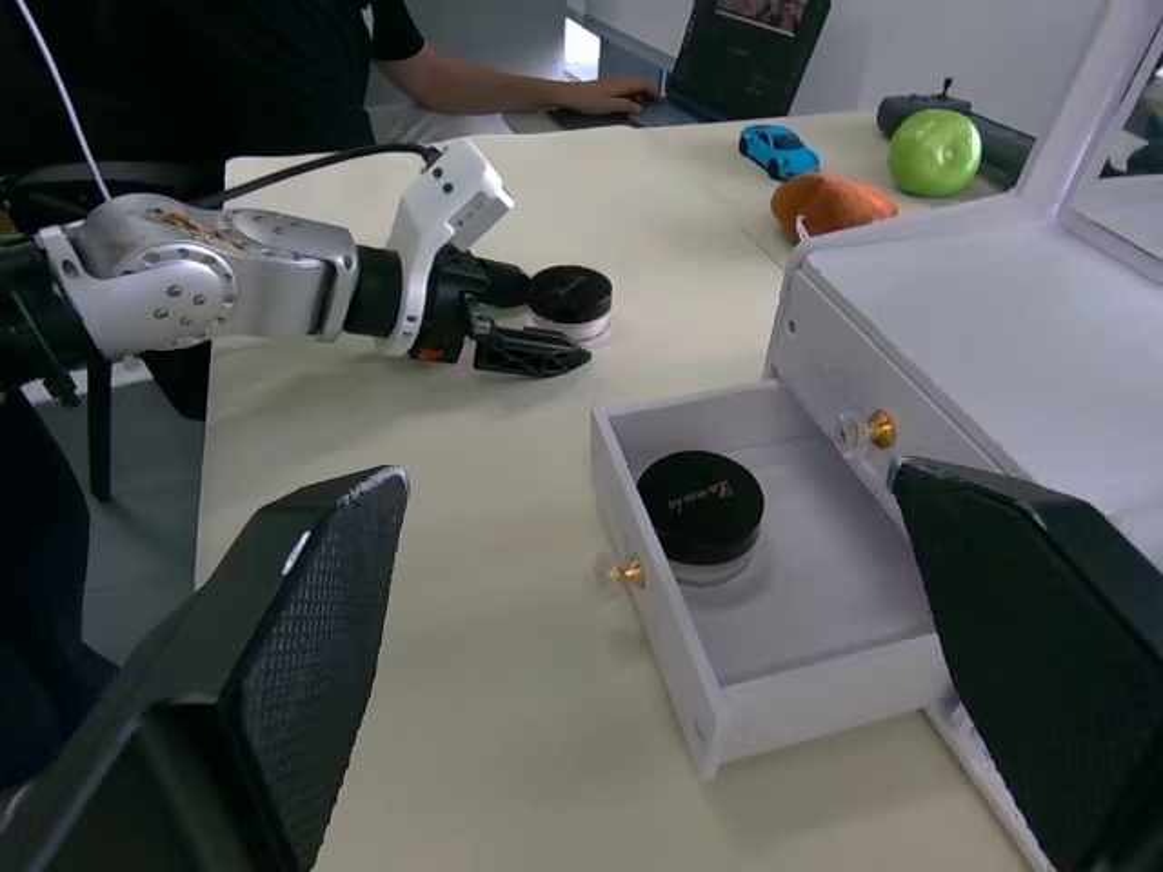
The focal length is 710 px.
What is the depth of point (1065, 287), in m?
0.278
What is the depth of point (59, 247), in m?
0.291
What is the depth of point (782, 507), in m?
0.332
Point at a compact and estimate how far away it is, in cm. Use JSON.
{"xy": [704, 500], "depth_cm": 29.8}
